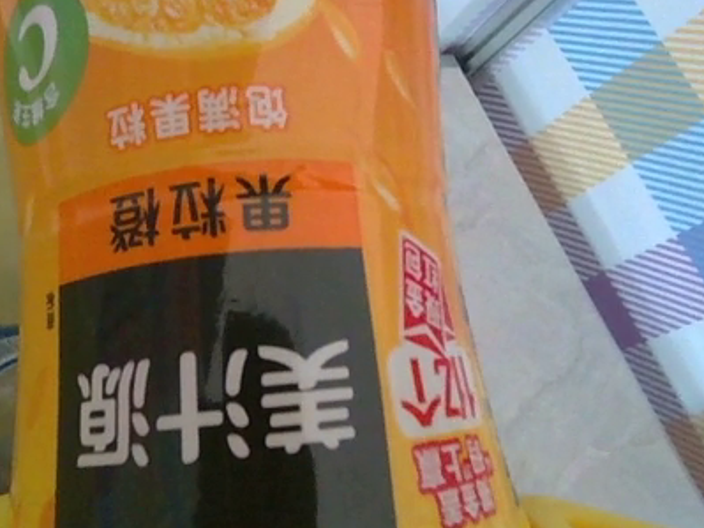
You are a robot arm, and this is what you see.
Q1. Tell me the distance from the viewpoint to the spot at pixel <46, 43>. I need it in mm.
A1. 73mm

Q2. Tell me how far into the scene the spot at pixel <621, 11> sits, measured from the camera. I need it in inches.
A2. 29in

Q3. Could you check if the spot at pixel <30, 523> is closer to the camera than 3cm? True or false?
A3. false

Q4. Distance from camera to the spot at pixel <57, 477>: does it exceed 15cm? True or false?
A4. false

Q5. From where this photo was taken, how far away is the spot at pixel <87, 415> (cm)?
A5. 6cm

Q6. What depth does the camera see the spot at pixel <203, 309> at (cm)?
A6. 6cm

